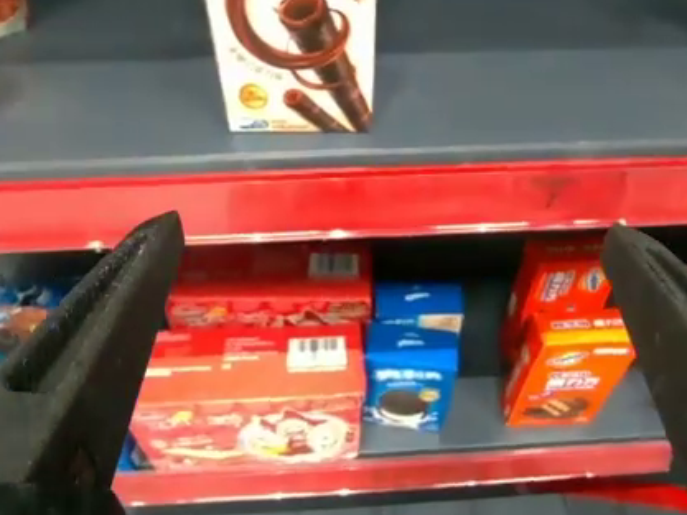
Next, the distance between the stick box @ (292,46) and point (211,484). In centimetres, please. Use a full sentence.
The Euclidean distance from the stick box @ (292,46) to point (211,484) measures 50.3 cm.
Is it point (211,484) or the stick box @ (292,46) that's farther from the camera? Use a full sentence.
Depth comparison of point (211,484) and the stick box @ (292,46): the farther is point (211,484).
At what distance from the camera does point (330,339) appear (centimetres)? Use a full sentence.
The estimated depth of point (330,339) from the camera is 54.3 cm.
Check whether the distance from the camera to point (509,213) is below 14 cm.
No
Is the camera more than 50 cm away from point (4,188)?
No
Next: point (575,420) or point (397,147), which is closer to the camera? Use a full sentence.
For point (575,420) versus point (397,147), closer to the camera is point (397,147).
